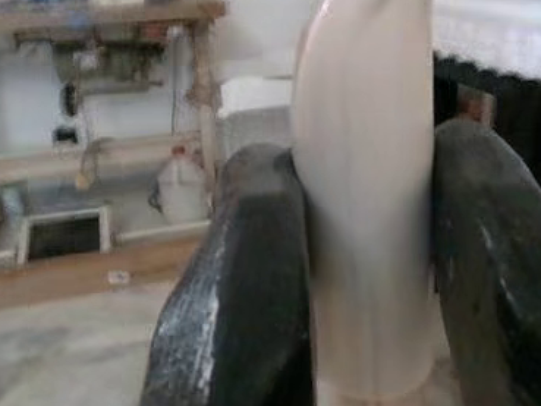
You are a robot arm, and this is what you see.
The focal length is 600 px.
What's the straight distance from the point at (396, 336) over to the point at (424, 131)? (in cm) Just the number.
3.5
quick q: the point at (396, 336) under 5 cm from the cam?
no
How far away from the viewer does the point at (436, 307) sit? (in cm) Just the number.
9.8
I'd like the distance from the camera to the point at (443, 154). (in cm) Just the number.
8.4
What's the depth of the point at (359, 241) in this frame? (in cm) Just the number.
8.5
